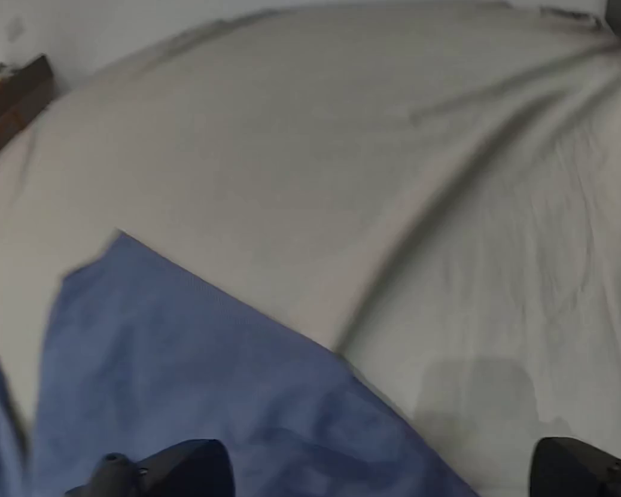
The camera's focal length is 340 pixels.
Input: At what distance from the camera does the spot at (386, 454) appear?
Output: 11.2 cm.
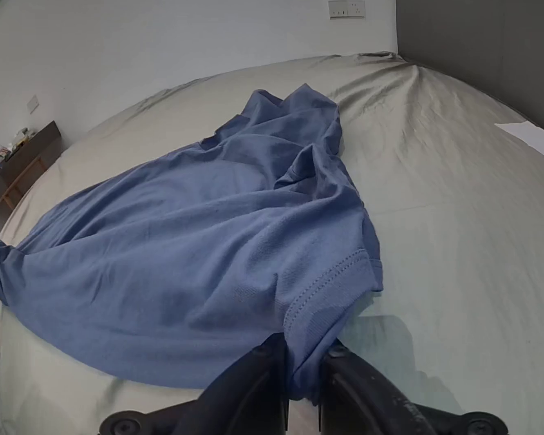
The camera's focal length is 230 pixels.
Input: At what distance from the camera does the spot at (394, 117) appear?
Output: 30.7 cm.
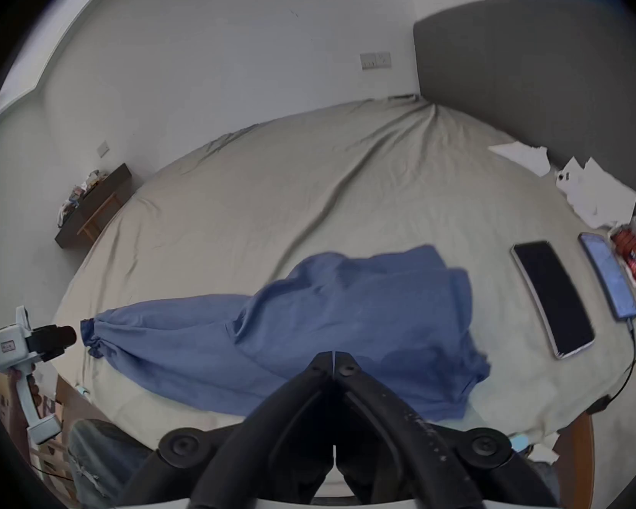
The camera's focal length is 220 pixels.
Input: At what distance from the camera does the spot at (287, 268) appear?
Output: 28.4 cm.
